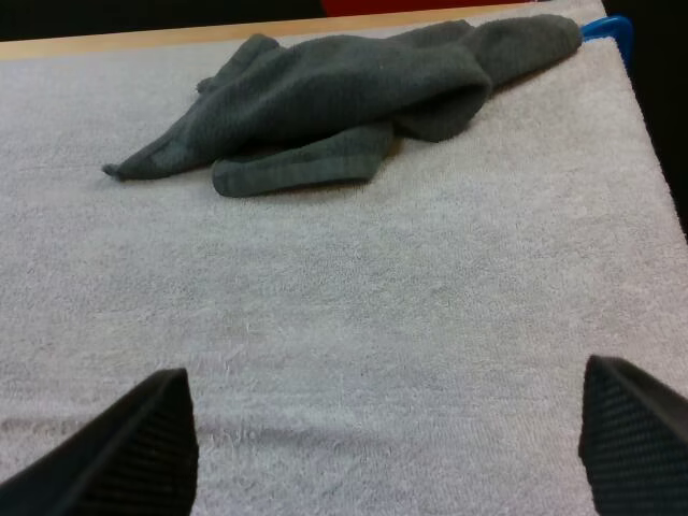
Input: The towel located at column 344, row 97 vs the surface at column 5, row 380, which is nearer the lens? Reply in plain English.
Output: For the towel located at column 344, row 97 versus the surface at column 5, row 380, closer to the camera is the surface at column 5, row 380.
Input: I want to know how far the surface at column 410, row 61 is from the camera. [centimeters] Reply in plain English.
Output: From the lens, the surface at column 410, row 61 is about 50.5 cm away.
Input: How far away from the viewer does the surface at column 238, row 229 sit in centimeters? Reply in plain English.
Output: Along the camera's viewing axis, the surface at column 238, row 229 is 48.2 cm out.
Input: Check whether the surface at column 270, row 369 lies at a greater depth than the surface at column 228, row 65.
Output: No.
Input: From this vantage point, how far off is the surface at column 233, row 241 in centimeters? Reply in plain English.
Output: The camera sees the surface at column 233, row 241 at a depth of 47.3 cm.
